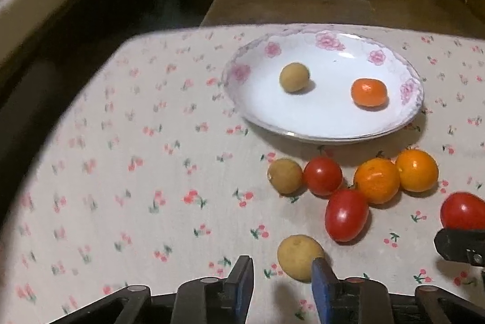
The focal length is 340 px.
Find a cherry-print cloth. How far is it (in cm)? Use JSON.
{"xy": [146, 186], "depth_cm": 25.8}
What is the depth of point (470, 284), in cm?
20.7
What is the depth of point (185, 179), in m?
0.263
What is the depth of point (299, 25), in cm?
41.7
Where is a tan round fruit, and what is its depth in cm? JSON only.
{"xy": [296, 250], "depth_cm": 20.0}
